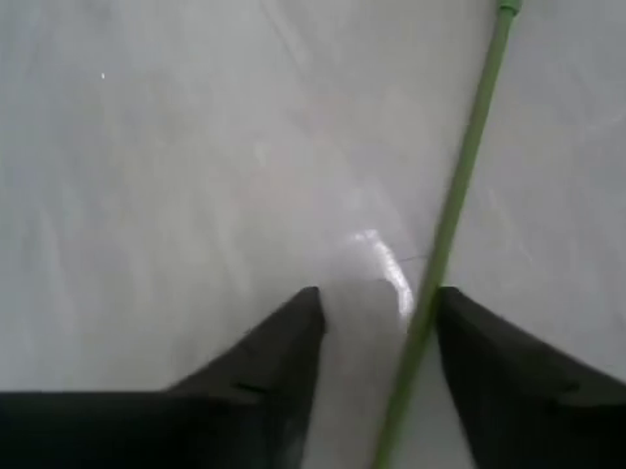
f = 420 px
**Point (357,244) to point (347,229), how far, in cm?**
That's roughly 0.4 centimeters.

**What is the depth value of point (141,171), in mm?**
It's about 106 millimeters away.

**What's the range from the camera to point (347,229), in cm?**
Somewhere near 10.1 centimeters.

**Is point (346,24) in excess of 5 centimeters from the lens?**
yes

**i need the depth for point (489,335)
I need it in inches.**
3.0 inches or so.

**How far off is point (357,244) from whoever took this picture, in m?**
0.100 meters.

